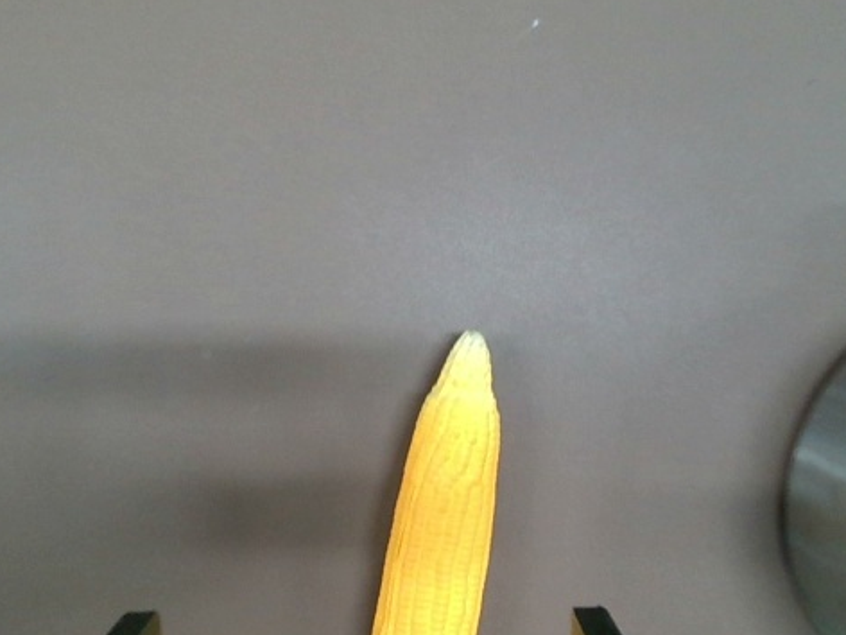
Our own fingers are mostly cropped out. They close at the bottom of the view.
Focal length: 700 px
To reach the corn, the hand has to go right.
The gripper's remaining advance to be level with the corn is 130 mm.
